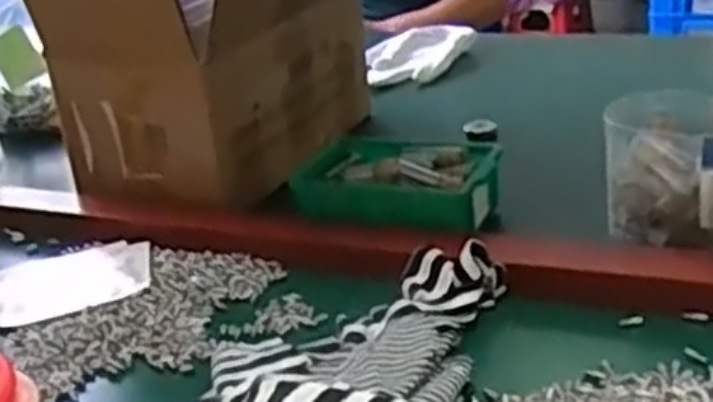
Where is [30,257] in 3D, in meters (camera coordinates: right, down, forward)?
(-0.266, 0.047, 0.793)

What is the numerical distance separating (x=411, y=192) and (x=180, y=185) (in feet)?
0.62

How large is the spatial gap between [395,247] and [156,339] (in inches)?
7.39

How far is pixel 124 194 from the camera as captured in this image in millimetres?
830

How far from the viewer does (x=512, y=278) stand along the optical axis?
664mm

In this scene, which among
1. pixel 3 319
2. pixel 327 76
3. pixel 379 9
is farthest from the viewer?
pixel 379 9

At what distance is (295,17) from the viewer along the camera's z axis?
860 mm

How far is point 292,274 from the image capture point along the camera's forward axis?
72.7 centimetres

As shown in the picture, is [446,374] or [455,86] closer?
[446,374]

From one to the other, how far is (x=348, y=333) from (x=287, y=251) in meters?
0.16

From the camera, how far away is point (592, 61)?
1104 mm

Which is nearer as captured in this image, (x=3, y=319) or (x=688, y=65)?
(x=3, y=319)

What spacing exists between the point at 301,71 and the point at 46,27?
0.23 metres

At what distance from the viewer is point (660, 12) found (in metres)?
2.75

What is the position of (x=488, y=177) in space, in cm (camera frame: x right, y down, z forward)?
(9.7, -1.7, 73.8)

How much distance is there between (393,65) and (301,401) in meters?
0.68

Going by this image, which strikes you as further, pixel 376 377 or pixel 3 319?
pixel 3 319

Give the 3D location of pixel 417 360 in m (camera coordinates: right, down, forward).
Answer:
(0.034, 0.089, 0.560)

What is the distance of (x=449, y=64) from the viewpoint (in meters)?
1.12

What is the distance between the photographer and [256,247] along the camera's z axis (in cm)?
74.9

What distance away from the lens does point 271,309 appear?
67.1cm

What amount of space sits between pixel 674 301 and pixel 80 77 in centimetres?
49.3

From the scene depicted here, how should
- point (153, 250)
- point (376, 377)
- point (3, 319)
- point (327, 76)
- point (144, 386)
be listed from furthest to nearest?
point (327, 76)
point (153, 250)
point (3, 319)
point (144, 386)
point (376, 377)
